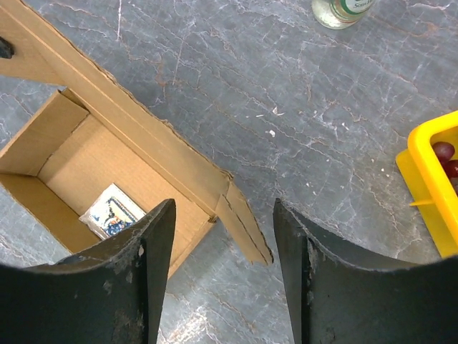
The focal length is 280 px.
1. For someone standing in front of the camera and facing it, is the small packet at column 113, row 213 to their right or left?
right
2. If the hand sits mid-frame, which side of it, left or right, has less room to spare because of the small packet at column 113, row 213?
left
